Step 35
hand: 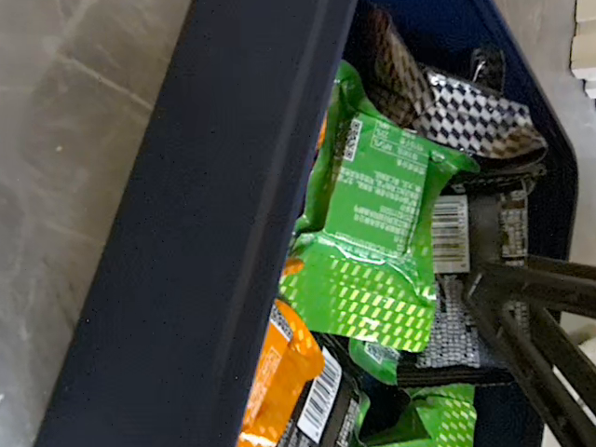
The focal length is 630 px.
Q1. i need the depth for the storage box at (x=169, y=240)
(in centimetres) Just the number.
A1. 14.9

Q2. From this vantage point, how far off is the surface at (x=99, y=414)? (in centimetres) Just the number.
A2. 14.0

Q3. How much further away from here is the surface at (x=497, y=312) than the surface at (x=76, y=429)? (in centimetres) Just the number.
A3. 7.9

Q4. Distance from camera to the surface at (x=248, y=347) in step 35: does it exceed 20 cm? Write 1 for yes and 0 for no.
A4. 0

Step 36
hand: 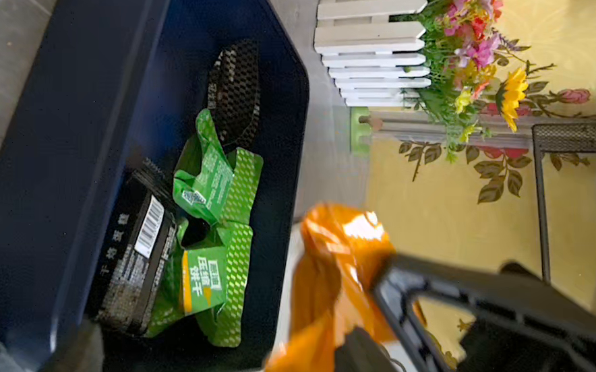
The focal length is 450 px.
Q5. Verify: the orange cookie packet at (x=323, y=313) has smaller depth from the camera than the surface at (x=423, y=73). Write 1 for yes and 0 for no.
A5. 1

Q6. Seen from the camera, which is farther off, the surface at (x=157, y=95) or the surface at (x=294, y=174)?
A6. surface at (x=294, y=174)

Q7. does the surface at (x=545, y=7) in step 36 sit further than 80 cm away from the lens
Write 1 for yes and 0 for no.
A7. 0

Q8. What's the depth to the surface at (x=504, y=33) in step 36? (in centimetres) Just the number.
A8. 70.5

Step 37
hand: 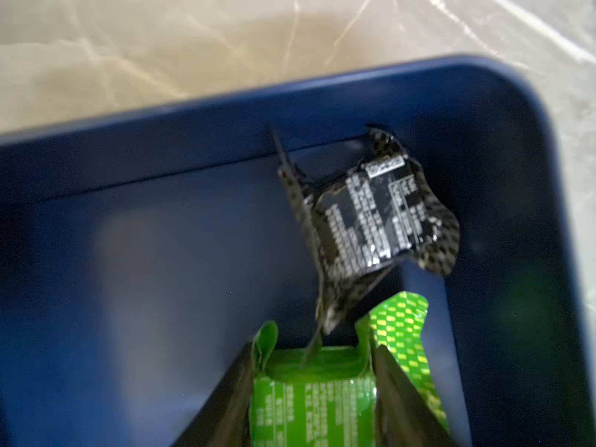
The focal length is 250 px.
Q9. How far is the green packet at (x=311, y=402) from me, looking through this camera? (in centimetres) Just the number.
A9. 7.6

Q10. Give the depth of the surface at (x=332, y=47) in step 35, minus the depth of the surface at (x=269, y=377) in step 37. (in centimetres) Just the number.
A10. 6.6

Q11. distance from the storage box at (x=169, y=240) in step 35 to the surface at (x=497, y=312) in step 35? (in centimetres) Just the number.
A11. 12.5

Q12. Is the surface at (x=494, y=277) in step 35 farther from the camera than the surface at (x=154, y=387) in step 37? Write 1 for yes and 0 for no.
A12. 1

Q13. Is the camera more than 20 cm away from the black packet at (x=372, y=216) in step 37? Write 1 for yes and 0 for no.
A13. 0

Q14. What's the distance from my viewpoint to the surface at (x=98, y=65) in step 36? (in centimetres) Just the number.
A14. 15.4

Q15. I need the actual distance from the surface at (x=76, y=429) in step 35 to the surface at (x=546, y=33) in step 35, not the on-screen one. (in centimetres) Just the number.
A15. 39.2

